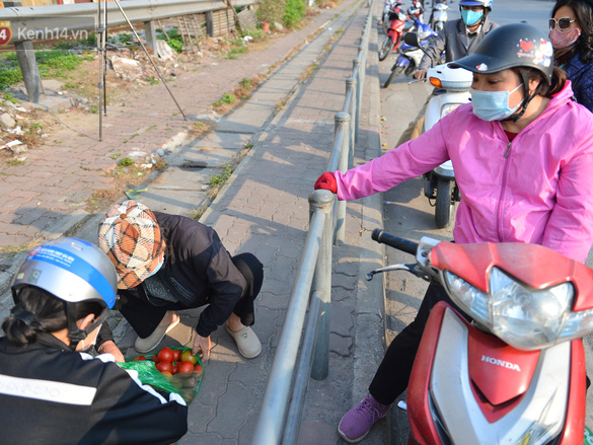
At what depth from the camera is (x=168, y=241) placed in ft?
7.95

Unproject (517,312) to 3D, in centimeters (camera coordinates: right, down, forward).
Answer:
(62, 25, 133)

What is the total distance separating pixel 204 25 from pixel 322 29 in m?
7.02

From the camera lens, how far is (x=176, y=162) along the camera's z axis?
19.2ft

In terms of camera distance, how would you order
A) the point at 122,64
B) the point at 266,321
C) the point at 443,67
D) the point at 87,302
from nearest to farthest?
the point at 87,302, the point at 266,321, the point at 443,67, the point at 122,64

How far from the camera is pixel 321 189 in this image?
2185 millimetres

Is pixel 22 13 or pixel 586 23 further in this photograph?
pixel 22 13

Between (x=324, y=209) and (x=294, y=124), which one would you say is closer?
(x=324, y=209)

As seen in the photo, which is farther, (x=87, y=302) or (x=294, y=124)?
(x=294, y=124)

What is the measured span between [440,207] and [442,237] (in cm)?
28

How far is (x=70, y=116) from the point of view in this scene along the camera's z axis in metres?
7.15

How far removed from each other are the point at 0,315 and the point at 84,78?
21.7ft

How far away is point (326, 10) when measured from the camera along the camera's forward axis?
27.5 m

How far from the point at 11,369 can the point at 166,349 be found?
1.38 meters

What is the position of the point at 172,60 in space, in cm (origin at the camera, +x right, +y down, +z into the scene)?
(-285, -374, 1095)

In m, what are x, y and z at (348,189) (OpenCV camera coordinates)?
(0.25, -0.16, 2.30)

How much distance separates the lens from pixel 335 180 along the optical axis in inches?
90.1

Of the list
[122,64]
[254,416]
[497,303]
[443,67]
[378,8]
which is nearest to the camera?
[497,303]

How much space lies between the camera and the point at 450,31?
467cm

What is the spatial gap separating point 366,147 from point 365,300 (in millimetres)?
3374

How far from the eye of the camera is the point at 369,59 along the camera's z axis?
501 inches

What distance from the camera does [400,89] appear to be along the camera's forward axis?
998 cm

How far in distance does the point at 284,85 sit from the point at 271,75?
1.11 meters
